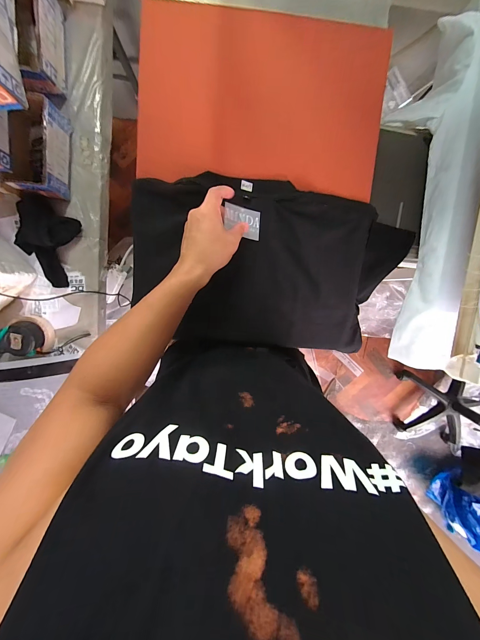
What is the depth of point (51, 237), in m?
0.501
